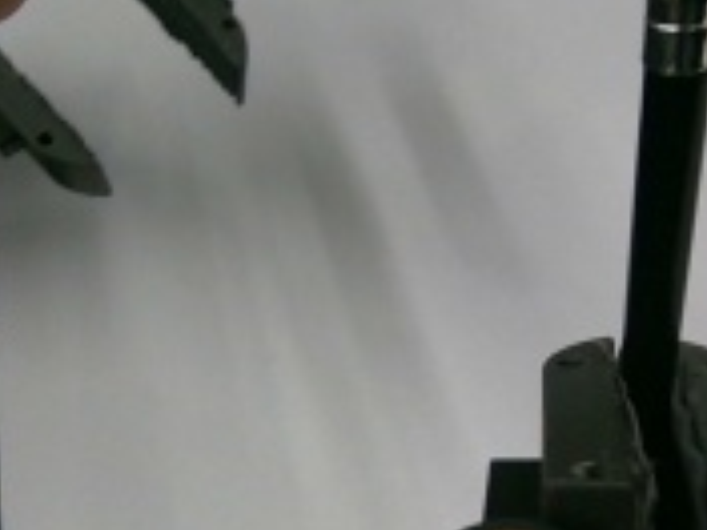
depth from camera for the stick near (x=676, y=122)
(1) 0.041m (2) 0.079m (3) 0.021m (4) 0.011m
2
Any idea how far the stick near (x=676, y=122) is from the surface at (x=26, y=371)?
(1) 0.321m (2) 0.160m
1
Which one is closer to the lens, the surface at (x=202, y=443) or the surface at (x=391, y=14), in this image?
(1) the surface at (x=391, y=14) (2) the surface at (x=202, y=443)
2
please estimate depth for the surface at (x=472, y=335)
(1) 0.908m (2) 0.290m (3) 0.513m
2
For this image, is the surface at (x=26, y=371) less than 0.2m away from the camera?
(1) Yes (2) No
2
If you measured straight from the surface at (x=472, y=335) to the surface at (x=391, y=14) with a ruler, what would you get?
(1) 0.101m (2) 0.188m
2
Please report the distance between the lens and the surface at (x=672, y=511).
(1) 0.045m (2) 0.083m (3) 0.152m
2
